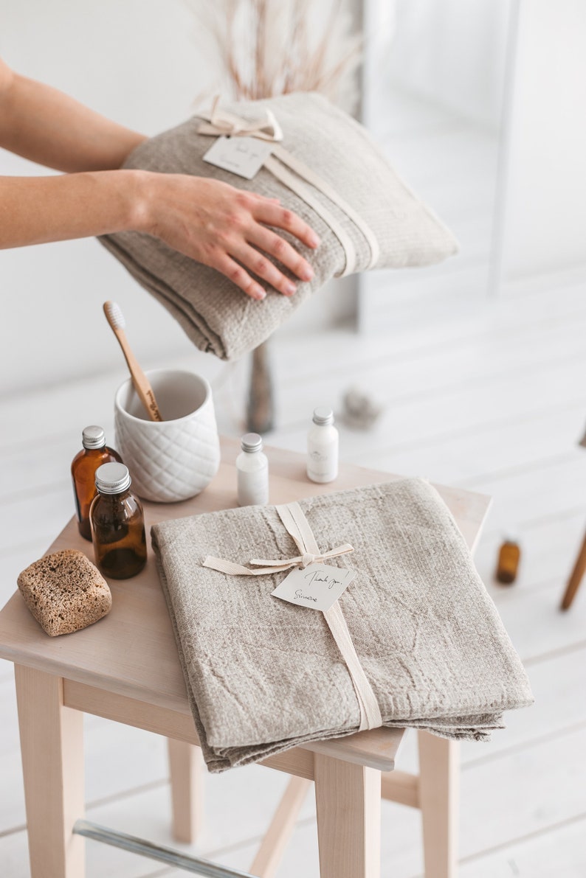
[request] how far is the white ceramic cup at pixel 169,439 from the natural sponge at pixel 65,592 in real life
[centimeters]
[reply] 14.4
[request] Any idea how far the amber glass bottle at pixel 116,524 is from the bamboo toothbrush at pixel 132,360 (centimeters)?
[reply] 13.6
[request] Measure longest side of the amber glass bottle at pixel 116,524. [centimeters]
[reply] 8.4
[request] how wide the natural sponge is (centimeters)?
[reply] 6.2
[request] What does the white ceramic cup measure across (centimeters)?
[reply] 7.8
